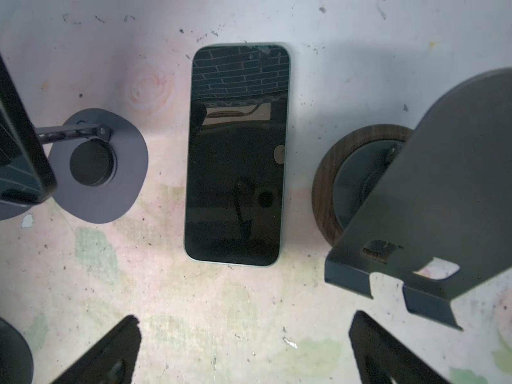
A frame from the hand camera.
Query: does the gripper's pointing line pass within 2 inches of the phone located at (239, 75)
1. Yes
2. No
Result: 2
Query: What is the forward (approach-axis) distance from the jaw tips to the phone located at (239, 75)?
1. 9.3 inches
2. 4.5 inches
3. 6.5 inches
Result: 2
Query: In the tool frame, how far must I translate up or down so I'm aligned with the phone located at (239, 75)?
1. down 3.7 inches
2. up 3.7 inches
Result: 2
